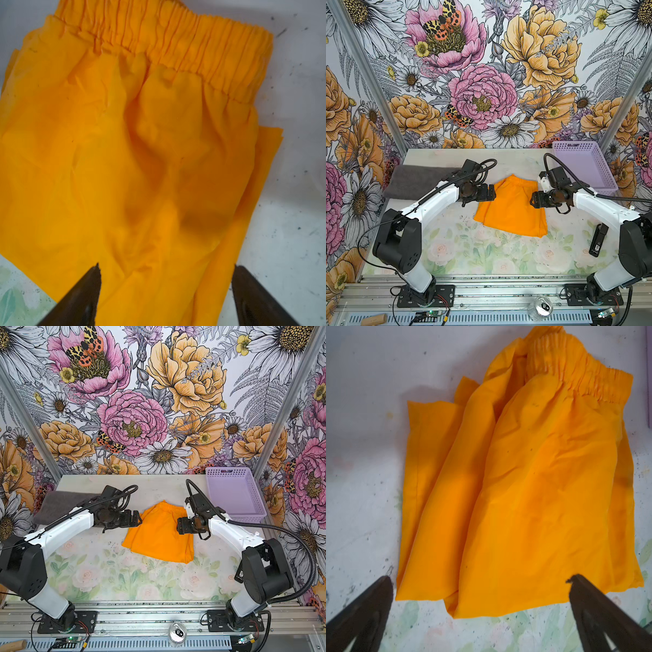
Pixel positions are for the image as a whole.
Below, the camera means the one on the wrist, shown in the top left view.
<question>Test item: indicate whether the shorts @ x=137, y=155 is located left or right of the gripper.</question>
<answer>The shorts @ x=137, y=155? left.</answer>
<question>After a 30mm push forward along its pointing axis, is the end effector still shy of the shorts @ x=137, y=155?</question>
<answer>yes</answer>
